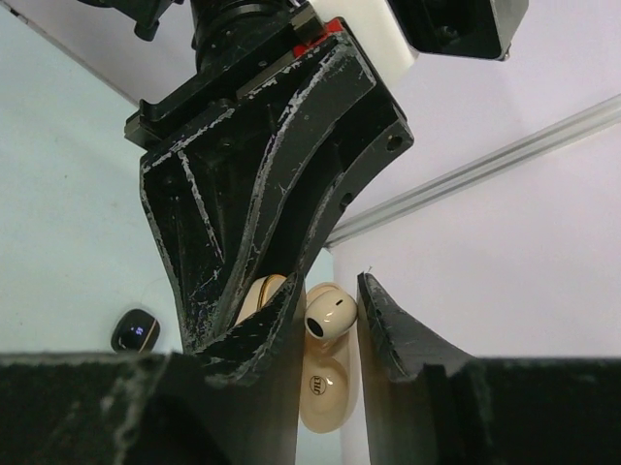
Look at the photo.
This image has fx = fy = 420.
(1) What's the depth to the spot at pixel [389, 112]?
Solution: 6 inches.
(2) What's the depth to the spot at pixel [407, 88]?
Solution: 26 inches.
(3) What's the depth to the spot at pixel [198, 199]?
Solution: 7 inches.
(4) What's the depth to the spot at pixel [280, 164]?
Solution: 6 inches.
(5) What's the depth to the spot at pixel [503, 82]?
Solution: 25 inches.
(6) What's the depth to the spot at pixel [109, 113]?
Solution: 22 inches.
